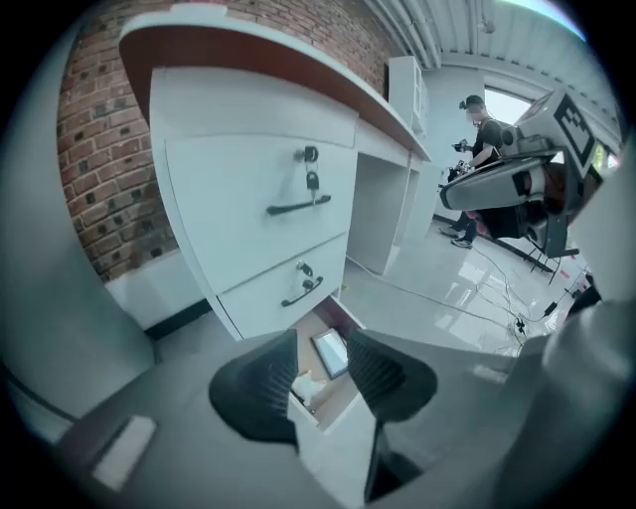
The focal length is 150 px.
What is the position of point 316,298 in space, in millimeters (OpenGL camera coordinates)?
(-11, -112, -371)

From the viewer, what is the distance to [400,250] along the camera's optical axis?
119.6 centimetres

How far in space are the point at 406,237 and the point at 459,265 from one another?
0.593m

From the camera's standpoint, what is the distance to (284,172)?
0.166m

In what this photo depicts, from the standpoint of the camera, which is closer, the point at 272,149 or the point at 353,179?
the point at 272,149

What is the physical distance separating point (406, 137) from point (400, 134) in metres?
0.040

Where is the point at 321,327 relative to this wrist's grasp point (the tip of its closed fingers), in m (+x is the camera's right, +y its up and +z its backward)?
(-0.006, -0.208, -0.394)

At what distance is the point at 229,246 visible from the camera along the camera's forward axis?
5.98 inches

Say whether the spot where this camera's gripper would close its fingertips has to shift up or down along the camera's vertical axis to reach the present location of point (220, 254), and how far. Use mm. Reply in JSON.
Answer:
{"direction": "up", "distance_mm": 53}

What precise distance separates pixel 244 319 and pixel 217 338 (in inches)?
16.55

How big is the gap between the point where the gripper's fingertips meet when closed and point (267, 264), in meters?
0.132

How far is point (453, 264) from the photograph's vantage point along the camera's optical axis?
40.30 inches

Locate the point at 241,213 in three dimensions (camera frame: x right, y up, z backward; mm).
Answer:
(-86, 45, -149)

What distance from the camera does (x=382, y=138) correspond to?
1.110 ft

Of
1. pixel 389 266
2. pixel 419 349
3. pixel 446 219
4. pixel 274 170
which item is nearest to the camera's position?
pixel 419 349

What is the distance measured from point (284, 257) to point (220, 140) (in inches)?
6.67

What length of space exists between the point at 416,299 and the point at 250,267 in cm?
87.1

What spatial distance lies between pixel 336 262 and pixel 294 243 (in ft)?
0.552

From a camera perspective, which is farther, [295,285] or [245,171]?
[295,285]

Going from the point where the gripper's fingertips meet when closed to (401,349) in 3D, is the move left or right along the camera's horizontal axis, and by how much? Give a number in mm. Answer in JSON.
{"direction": "right", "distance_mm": 35}

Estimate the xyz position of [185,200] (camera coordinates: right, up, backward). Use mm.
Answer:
(-121, 49, -102)

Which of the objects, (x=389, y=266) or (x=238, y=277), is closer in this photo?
(x=238, y=277)

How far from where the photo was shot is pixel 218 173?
0.115 meters

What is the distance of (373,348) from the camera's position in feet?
0.262

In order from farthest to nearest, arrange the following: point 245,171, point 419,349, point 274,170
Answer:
point 274,170 → point 245,171 → point 419,349

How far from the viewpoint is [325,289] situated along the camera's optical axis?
1.285 feet

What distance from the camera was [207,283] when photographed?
0.148 meters
